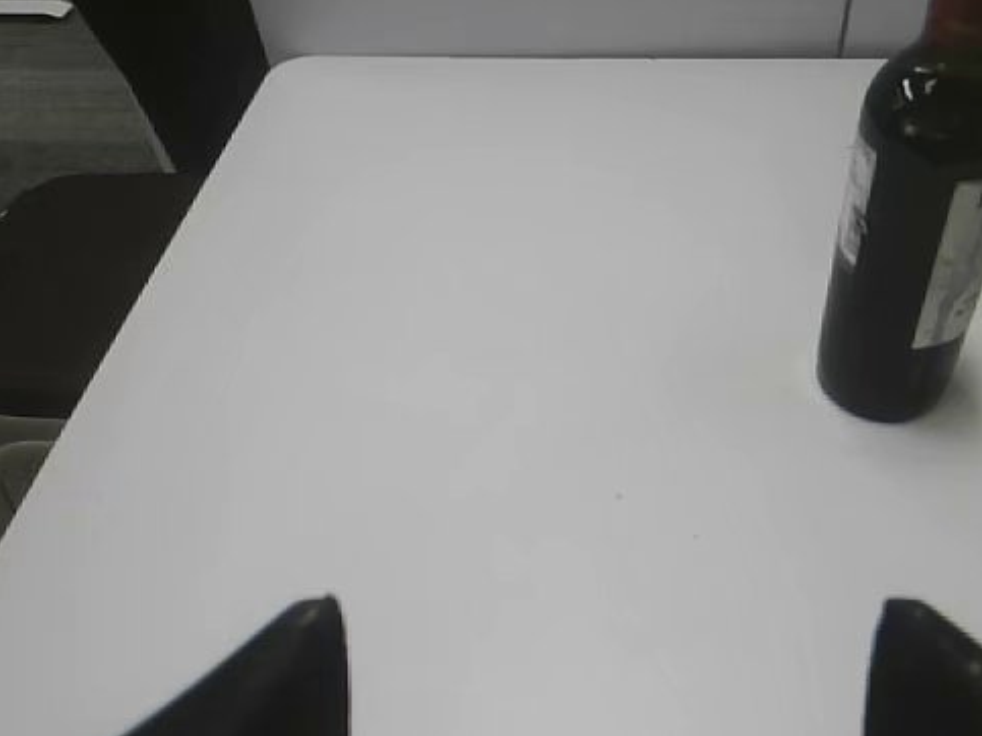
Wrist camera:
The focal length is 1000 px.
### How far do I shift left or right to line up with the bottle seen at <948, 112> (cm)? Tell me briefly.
Taken left-right from the claw, the bottle seen at <948, 112> is located 12 centimetres right.

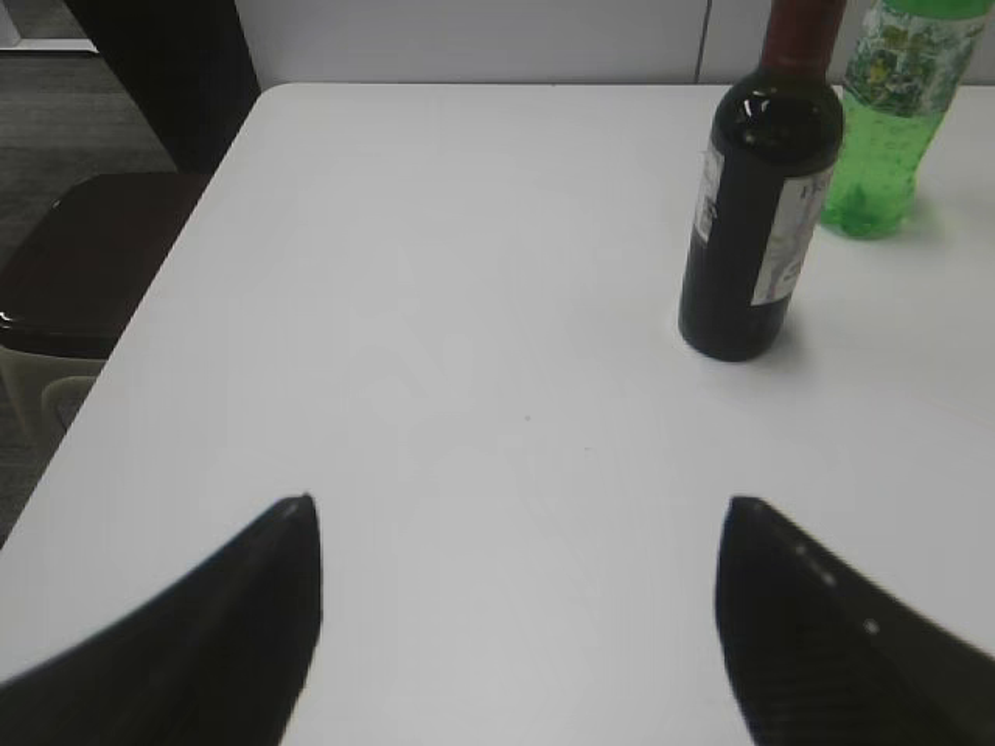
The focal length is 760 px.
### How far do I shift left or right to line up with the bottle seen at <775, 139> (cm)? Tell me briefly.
Taken left-right from the claw, the bottle seen at <775, 139> is located 11 centimetres right.

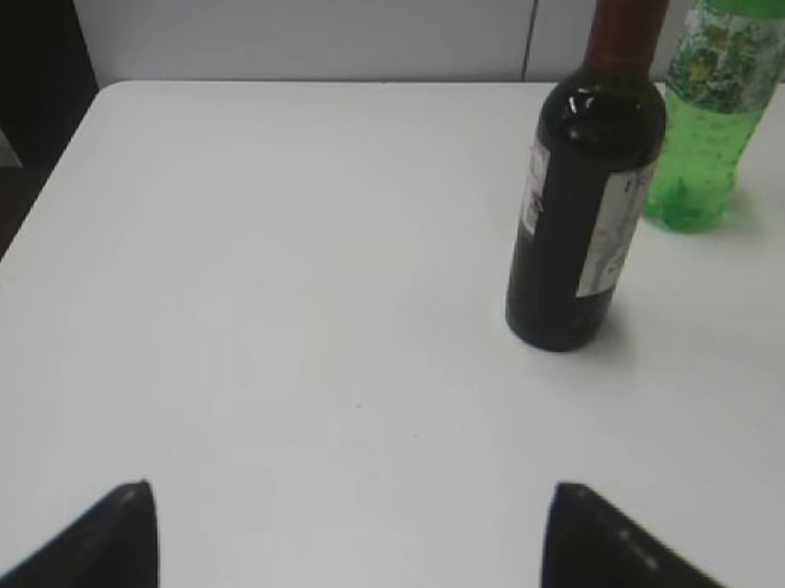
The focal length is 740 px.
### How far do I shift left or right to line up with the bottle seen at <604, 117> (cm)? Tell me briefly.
Taken left-right from the claw, the bottle seen at <604, 117> is located 12 centimetres right.

